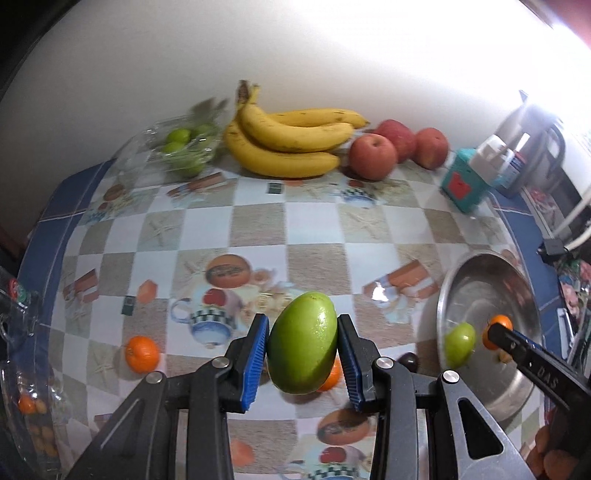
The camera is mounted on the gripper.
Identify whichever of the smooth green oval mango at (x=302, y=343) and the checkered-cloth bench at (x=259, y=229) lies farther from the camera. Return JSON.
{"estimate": "checkered-cloth bench"}

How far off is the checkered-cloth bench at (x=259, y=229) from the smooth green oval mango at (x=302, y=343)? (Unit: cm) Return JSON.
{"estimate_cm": 19.0}

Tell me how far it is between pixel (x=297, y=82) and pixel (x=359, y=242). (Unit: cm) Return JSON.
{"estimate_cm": 28.9}

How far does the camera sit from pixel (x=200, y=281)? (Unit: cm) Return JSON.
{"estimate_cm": 23.0}

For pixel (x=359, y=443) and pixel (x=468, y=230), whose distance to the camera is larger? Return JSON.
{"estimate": "pixel (x=468, y=230)"}

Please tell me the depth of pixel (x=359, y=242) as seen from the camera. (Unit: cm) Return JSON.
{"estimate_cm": 26.2}

